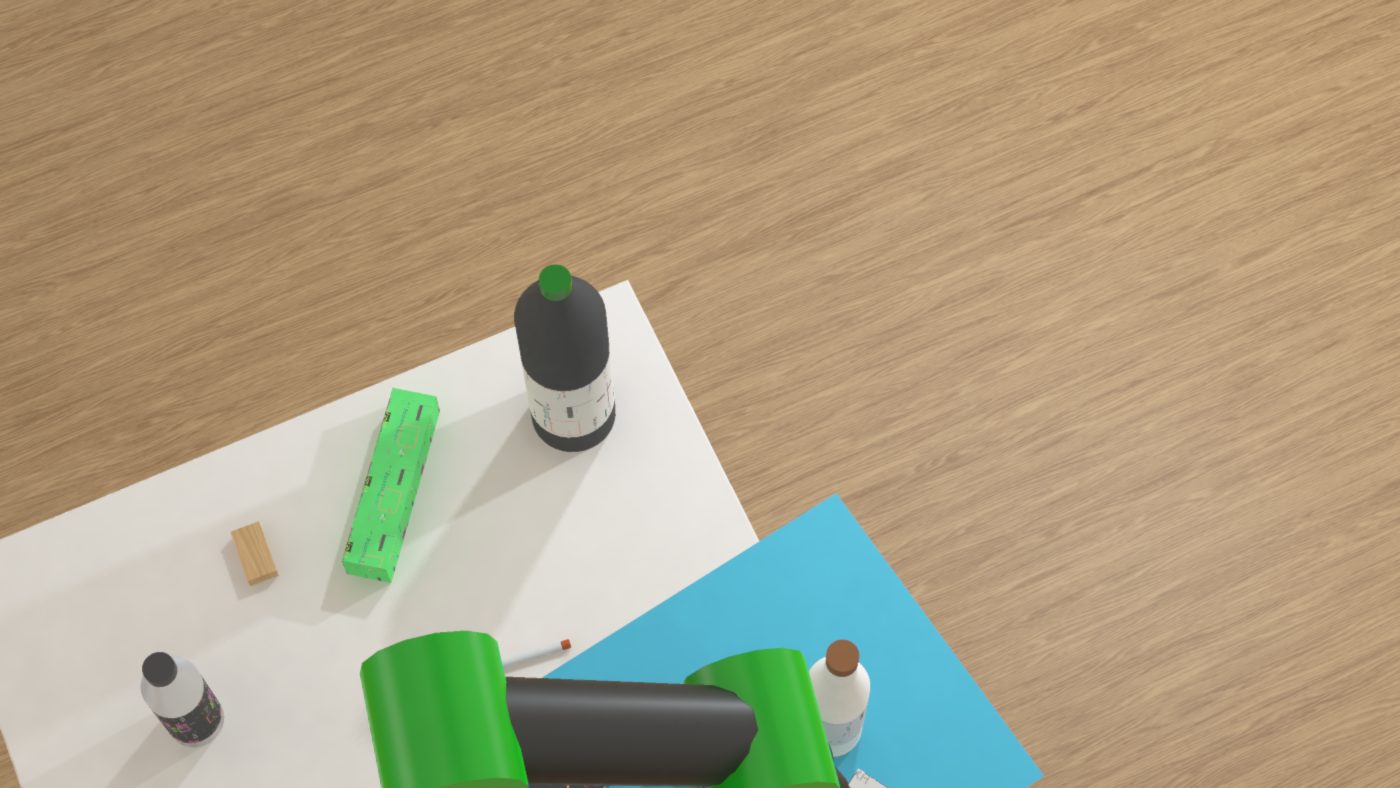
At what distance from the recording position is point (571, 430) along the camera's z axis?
94.05 inches

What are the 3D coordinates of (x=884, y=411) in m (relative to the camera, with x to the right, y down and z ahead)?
(0.248, 0.024, 3.181)

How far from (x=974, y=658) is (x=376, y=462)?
0.98 metres

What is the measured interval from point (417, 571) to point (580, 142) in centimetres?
110.8

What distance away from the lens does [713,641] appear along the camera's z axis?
7.733 feet

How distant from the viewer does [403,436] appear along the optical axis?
2.41 metres

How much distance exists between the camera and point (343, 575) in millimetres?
2388

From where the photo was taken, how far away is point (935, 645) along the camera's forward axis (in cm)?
235.4

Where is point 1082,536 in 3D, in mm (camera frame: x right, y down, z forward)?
(503, 187, 3107)

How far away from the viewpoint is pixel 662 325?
3235mm

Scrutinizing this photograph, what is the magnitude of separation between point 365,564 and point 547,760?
0.85 meters

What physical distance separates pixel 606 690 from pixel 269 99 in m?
1.99

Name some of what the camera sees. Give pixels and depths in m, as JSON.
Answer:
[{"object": "box", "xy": [391, 485], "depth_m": 2.385}]

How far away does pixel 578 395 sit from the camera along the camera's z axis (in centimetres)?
231.4

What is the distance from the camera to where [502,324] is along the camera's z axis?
10.622ft

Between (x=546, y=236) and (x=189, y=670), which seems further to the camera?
(x=546, y=236)

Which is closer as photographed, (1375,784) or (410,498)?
(410,498)

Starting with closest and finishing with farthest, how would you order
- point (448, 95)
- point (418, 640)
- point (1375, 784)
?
point (418, 640), point (1375, 784), point (448, 95)
